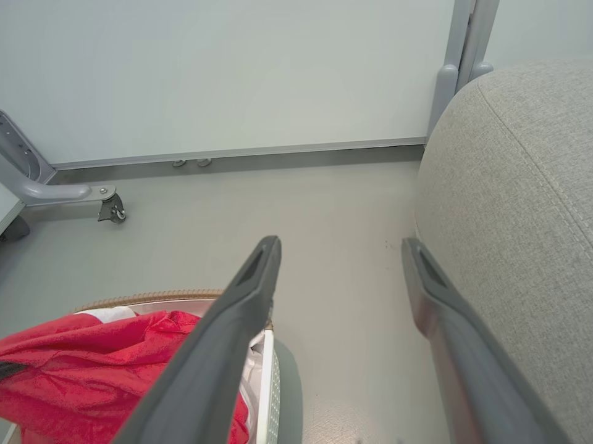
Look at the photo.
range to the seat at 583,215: 17.4 centimetres
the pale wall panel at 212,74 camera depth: 60.2 centimetres
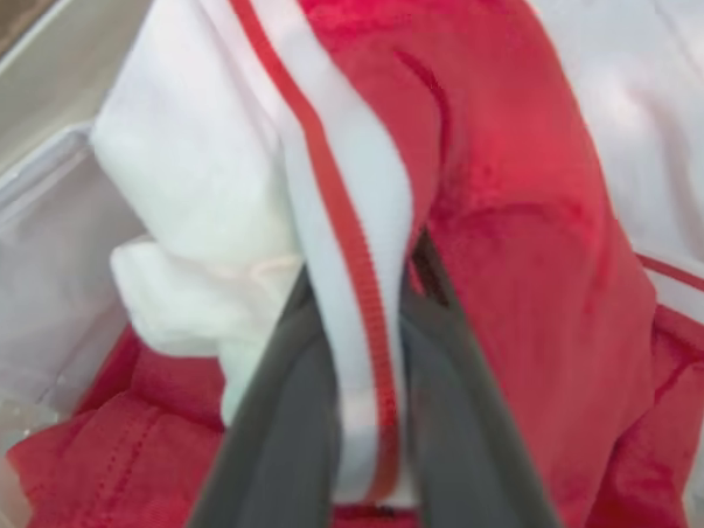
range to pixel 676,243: 18.7 centimetres
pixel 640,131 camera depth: 18.2 centimetres
